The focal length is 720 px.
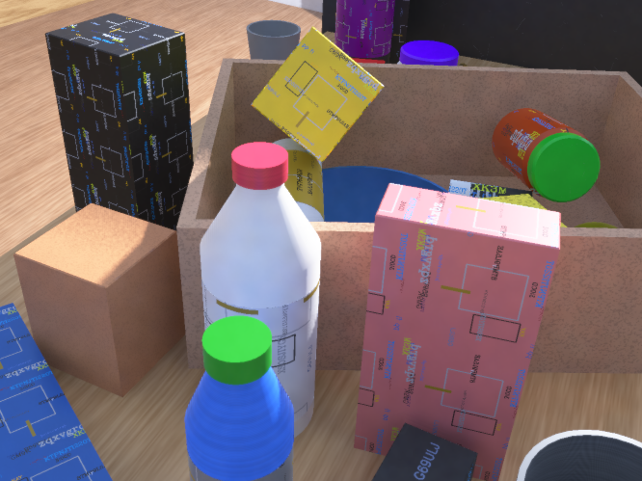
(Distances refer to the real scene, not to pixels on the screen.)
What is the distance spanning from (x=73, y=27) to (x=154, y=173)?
0.12 metres

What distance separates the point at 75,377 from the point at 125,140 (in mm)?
175

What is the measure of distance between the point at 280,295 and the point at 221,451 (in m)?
0.10

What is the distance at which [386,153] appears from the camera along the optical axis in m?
0.75

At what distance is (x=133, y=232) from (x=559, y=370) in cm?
31.9

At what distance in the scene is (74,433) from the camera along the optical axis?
43.3 centimetres

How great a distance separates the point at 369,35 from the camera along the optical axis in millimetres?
927

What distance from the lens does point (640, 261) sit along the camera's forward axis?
0.47m

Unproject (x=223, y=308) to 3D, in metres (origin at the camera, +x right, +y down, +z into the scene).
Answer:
(-0.055, 0.038, 0.406)

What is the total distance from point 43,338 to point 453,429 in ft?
0.92

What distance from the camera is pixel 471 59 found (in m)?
1.07

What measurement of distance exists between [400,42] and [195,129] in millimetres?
346

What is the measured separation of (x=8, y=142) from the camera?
2.63 meters

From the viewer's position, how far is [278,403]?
1.072 feet

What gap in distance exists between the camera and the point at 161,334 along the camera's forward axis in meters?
0.51

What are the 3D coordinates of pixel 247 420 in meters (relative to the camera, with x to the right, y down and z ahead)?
(-0.032, 0.078, 0.316)

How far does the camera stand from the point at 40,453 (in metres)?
0.42

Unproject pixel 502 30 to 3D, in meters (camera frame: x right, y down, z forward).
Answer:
(0.265, -0.307, 1.044)
